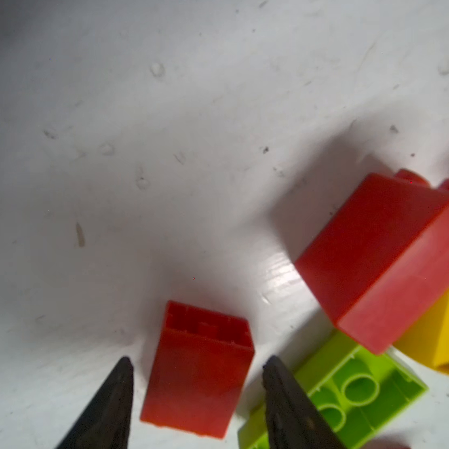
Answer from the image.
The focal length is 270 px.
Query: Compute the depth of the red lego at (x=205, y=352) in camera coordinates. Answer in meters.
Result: around 0.089 meters
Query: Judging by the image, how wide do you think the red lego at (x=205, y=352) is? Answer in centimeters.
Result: around 3.1 centimeters
